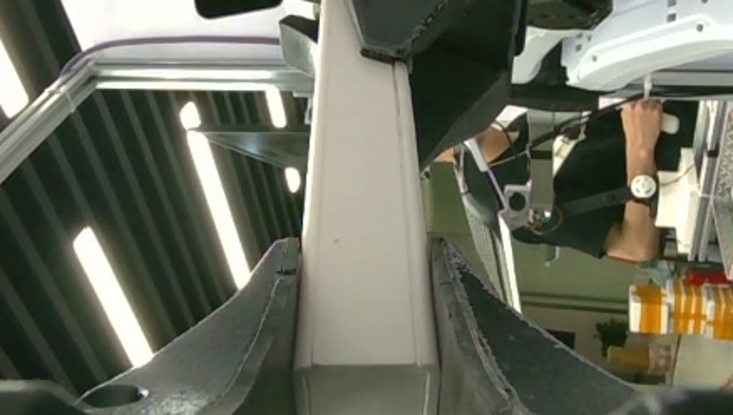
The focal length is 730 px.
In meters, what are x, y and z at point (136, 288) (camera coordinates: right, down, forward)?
(-1.055, 0.370, 3.356)

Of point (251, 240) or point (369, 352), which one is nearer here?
point (369, 352)

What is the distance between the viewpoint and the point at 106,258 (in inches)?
123.78

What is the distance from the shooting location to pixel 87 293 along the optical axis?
3092 mm

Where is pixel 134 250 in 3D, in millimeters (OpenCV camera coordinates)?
(-1047, 190, 3296)

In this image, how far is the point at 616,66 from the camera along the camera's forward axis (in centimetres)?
54.2

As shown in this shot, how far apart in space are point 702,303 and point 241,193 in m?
2.535

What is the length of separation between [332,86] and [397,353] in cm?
7.8

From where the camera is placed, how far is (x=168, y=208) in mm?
3452

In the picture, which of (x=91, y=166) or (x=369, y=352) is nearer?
(x=369, y=352)

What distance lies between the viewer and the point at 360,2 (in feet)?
0.634

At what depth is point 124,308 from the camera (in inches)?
129.11

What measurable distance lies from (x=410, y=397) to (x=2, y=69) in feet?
9.585

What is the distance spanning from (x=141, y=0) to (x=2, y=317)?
7.287 feet

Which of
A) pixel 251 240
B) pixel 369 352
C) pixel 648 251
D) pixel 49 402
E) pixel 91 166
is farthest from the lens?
pixel 251 240

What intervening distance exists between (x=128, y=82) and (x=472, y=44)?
0.823m

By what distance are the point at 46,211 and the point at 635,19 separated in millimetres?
2713

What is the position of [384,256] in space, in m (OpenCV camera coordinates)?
(0.003, 0.009, 0.137)

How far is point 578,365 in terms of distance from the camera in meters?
0.082

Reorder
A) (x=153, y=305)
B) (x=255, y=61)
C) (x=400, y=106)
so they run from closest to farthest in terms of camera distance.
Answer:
(x=400, y=106)
(x=255, y=61)
(x=153, y=305)

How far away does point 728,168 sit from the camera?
1.004 m

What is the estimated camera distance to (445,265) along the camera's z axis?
0.124 m
